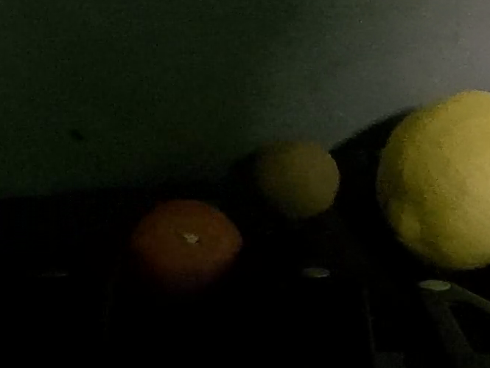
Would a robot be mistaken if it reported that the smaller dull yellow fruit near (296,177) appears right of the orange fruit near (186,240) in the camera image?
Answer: No.
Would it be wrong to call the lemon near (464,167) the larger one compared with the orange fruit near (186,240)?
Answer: No.
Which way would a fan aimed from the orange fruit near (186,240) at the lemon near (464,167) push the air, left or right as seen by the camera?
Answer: Right.
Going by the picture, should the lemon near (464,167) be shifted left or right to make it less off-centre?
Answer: Left.
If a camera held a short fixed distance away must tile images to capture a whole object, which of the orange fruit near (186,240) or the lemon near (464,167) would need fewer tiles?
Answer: The orange fruit.
